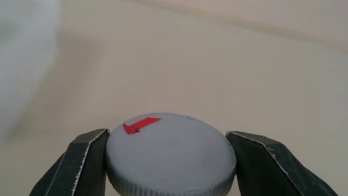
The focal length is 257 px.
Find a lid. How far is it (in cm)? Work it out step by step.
Pixel: (171, 160)
Endpoints: (106, 150), (233, 177)
Span in the image = √((233 - 106)² + (177 - 150)²) = 130 px
Actual span ≈ 4.4 cm
Distance = focal length · actual span / span in the image = 257 · 4.4 / 130 = 8.7 cm
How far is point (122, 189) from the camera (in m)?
0.081
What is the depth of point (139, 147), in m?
0.091
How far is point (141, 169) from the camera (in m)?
0.081
